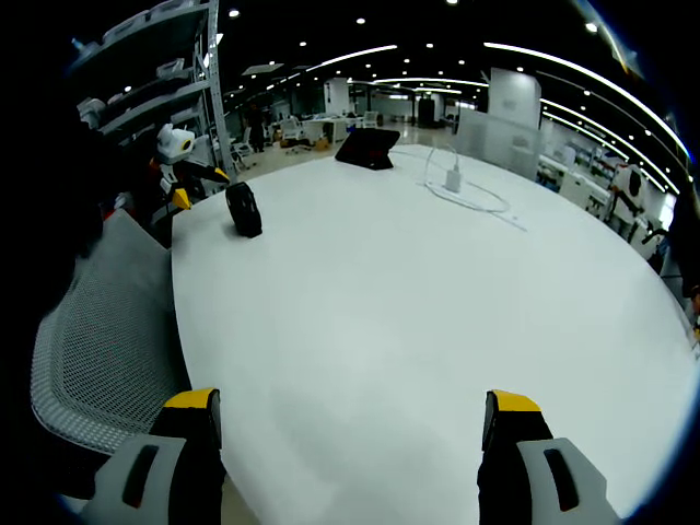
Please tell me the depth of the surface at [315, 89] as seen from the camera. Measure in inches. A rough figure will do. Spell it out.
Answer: One hundred sixty-six inches
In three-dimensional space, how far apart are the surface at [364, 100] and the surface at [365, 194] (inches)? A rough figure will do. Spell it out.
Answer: Two hundred twenty-six inches
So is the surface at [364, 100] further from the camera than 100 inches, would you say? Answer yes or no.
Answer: Yes
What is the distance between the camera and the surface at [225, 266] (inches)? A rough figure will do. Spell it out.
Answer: Twelve inches
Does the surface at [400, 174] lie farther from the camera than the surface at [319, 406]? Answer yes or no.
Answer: Yes
